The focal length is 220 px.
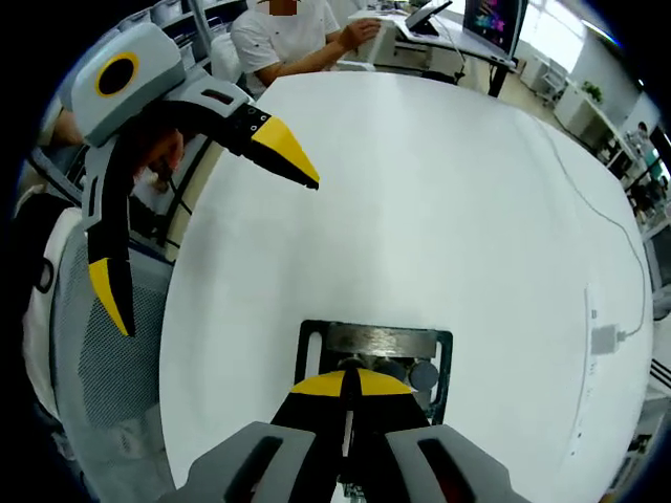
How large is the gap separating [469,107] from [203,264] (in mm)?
512

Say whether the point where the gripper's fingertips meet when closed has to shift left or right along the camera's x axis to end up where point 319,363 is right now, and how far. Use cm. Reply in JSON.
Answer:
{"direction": "left", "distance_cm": 2.7}

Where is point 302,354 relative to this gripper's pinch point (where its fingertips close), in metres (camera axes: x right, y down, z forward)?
(-0.041, 0.014, 0.052)

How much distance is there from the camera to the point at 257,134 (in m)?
0.097

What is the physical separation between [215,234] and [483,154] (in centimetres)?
38.1

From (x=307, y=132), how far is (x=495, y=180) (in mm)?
272

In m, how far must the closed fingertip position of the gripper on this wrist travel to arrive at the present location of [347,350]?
0.016

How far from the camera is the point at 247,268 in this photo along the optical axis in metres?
0.210

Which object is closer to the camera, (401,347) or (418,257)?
(401,347)

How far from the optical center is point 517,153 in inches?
10.24

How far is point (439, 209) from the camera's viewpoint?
22.5 centimetres

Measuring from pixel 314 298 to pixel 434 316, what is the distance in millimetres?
112

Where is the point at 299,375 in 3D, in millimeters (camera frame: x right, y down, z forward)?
(-40, 94, 171)

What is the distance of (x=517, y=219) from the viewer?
21.9 cm

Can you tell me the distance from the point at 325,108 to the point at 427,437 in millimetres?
398

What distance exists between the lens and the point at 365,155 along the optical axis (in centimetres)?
25.3

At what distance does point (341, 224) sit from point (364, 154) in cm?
10.7

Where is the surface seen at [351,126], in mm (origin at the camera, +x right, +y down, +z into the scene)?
(8, -201, 275)

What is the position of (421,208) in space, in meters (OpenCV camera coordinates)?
(0.082, -0.062, 0.225)

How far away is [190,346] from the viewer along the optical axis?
18.5 cm

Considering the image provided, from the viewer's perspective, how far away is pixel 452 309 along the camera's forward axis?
0.189 m

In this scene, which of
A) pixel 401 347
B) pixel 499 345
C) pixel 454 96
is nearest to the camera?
pixel 401 347

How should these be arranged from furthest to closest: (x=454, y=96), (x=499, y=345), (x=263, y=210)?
(x=454, y=96), (x=263, y=210), (x=499, y=345)

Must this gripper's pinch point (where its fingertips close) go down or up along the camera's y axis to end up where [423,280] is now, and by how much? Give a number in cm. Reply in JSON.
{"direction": "up", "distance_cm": 4.8}

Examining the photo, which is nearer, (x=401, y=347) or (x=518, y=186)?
(x=401, y=347)

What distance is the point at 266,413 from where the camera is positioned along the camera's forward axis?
164 mm
